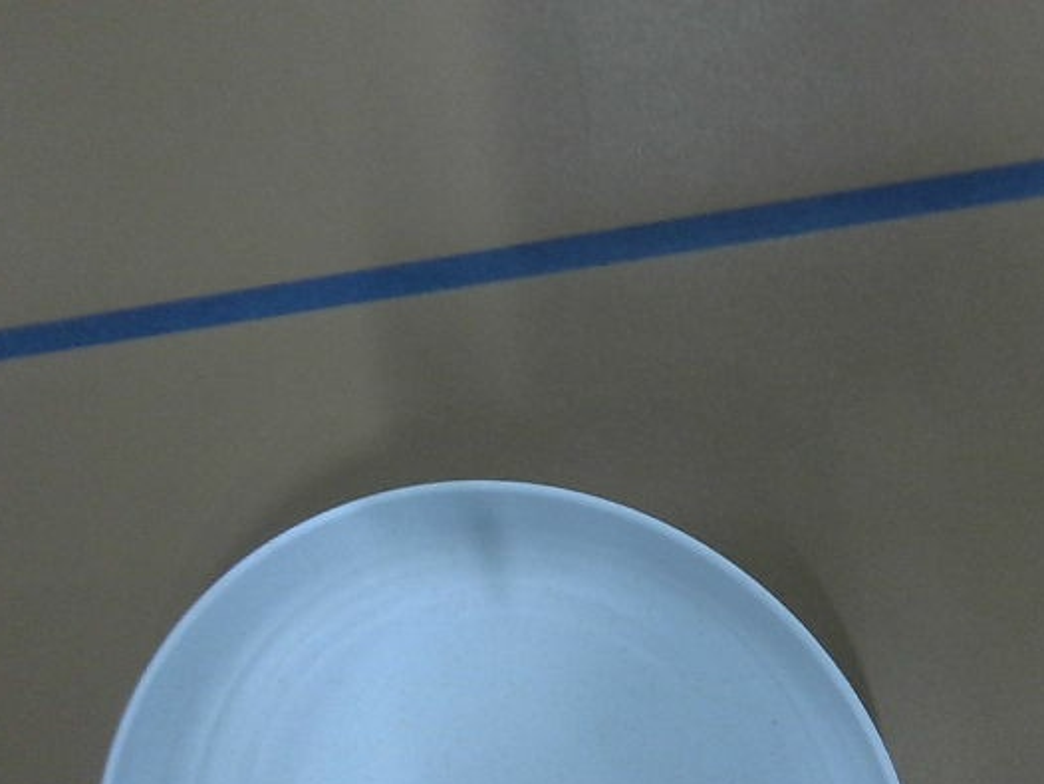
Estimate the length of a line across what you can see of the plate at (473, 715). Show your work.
Physical size ~ 20.9 cm
Opposite edges: (124, 717), (866, 717)
Size in the image = 866 - 124 = 742 px
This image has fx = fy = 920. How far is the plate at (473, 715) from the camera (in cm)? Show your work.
Distance = focal length * physical size / size in the image = 920 * 20.9 / 742 = 25.9 cm
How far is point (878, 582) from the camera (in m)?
0.268
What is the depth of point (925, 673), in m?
0.266
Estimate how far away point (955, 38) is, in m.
0.263
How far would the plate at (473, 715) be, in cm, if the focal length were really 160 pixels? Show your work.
Distance = focal length * physical size / size in the image = 160 * 20.9 / 742 = 4.5 cm
